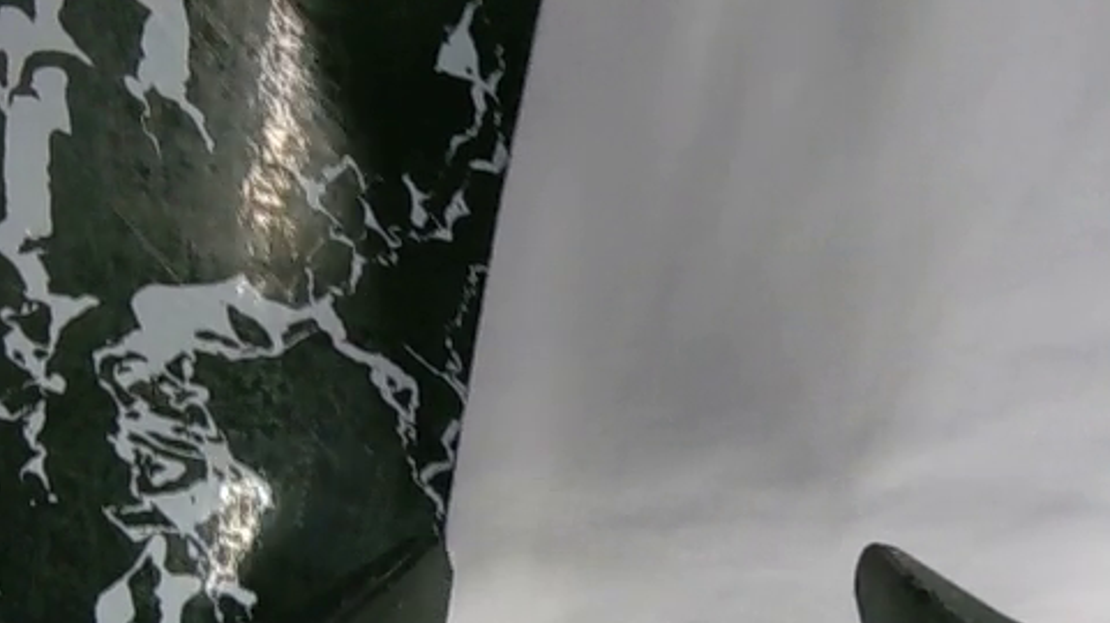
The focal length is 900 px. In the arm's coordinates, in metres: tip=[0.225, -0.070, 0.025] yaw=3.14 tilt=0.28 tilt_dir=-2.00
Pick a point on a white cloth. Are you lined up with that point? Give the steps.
White cloth: at (958, 234)
Going straight down, the gripper lands at: (642, 505)
Gap right in the image ≈ 0.048 m
Gap up in the image ≈ 0.050 m
Image right, in the arm's axes = (cos(yaw), sin(yaw)) = (cos(3.14), sin(3.14)) = (-1.000, 0.002)
Image up, in the arm's axes = (-sin(yaw), cos(yaw)) = (-0.002, -1.000)
Move = gap right · image right + gap up · image up = 0.048 · (-1.000, 0.002) + 0.050 · (-0.002, -1.000) = (-0.048, -0.050) m
Target = tip + move = (0.225, -0.070) + (-0.048, -0.050) = (0.177, -0.120) m
Distance to move = √((-0.048)² + (-0.050)²) = 0.069 m
Lined up (within 0.02 m)? 0.069 ≥ 0.02, so no
